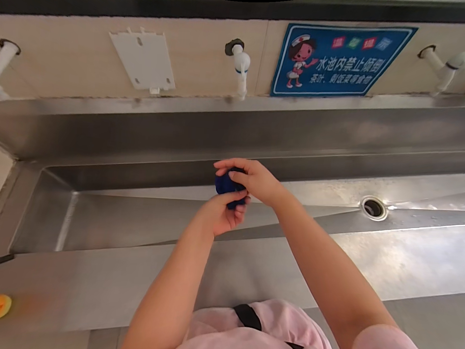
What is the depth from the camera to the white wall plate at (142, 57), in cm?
51.6
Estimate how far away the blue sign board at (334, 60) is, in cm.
56.5
